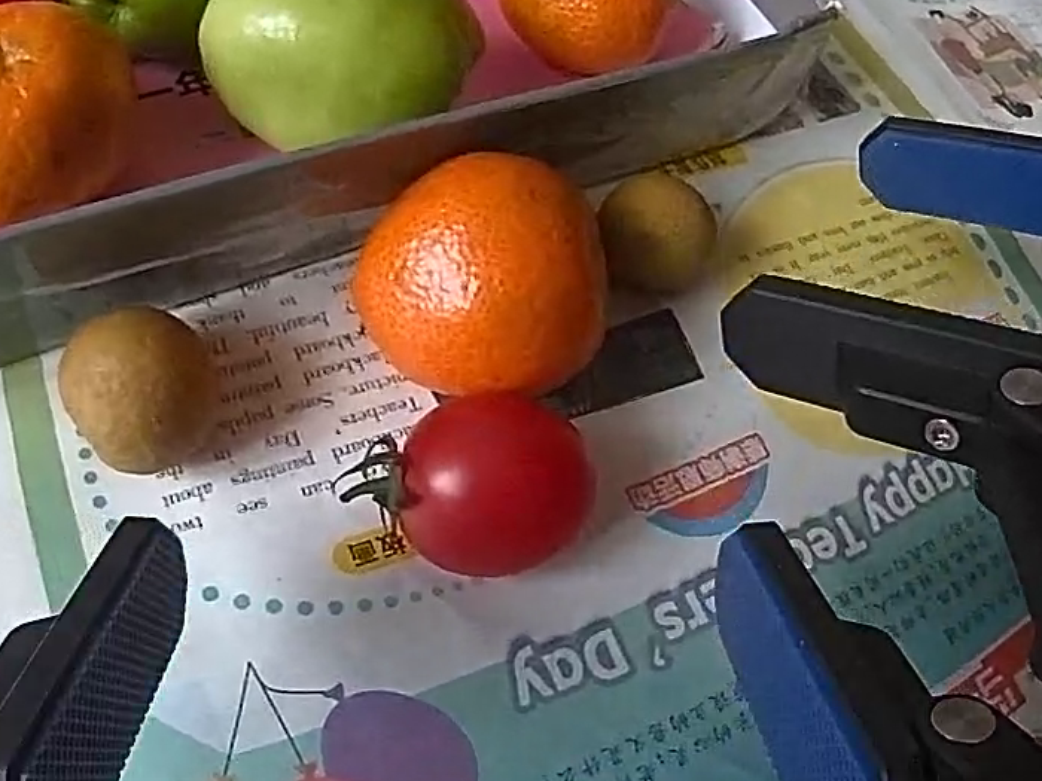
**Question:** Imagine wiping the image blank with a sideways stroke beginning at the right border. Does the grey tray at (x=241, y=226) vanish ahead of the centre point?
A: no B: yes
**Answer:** A

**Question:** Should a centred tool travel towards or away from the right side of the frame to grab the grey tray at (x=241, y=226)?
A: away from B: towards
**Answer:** A

